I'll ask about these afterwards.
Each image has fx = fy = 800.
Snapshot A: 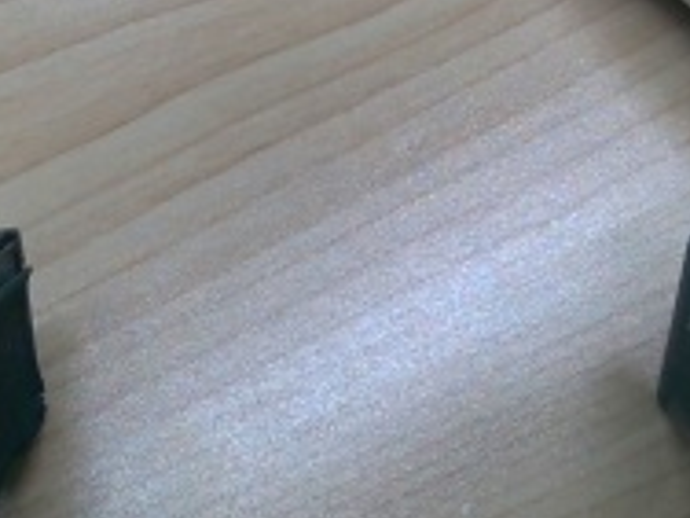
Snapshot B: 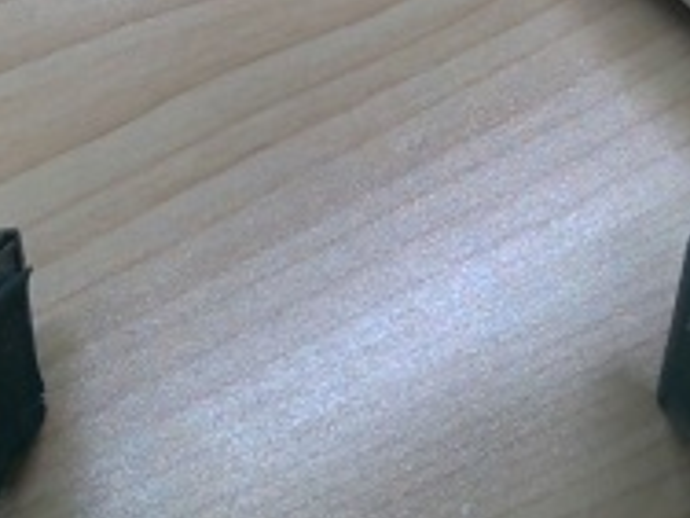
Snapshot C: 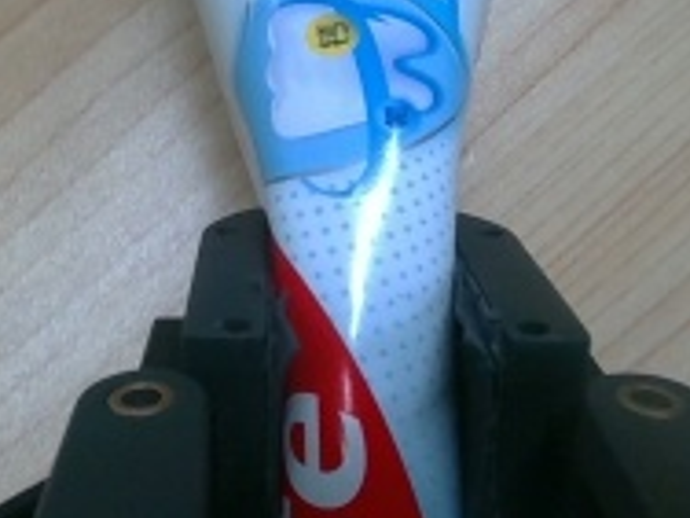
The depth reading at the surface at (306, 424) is 0.084 m.
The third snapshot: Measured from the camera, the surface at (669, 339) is 0.133 m away.
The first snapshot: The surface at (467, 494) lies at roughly 0.099 m from the camera.
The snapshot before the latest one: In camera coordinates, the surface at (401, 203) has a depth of 0.117 m.
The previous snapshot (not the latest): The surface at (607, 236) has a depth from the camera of 0.117 m.
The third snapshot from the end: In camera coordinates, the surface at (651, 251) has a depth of 0.117 m.
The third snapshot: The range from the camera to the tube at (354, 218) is 0.087 m.
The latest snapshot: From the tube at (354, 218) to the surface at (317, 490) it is 0.029 m.
